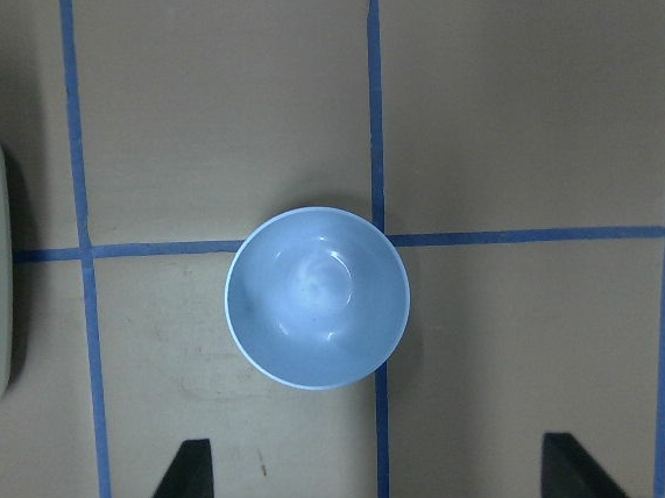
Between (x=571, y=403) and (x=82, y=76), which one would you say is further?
(x=571, y=403)

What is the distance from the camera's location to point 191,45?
0.425 m

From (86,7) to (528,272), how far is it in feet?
1.350

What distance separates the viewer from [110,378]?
0.457 meters

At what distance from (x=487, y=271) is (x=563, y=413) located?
142 millimetres

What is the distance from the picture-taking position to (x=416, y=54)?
1.403ft

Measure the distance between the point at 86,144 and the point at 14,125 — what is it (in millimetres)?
59

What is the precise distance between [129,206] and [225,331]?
0.129 m

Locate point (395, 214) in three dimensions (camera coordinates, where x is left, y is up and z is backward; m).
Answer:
(-0.052, 0.028, -0.443)

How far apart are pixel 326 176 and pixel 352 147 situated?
0.102ft

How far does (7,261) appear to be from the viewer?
42.3 cm

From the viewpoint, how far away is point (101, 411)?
46.0cm

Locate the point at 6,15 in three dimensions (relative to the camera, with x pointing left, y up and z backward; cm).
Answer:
(25.5, 18.3, -42.1)

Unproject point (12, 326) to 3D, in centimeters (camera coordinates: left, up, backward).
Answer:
(26.8, -6.5, -44.9)

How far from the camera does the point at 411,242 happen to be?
446 millimetres

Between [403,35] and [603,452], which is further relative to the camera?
[603,452]

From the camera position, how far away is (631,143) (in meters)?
0.437

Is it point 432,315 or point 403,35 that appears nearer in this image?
point 403,35

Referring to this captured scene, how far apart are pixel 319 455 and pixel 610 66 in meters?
0.401

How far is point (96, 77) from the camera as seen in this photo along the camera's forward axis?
0.427 metres

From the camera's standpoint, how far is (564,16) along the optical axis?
425 millimetres
